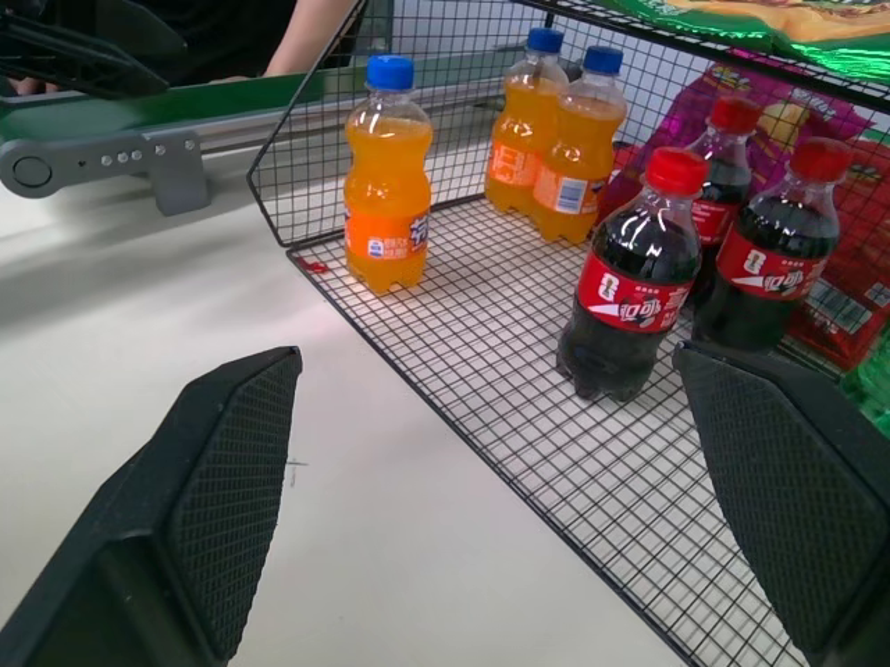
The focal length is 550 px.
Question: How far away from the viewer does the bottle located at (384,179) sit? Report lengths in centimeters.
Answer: Approx. 36.1 cm.

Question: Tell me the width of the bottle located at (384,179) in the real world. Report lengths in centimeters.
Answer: Approx. 5.3 cm.

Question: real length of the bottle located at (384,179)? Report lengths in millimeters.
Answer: Approx. 154 mm.

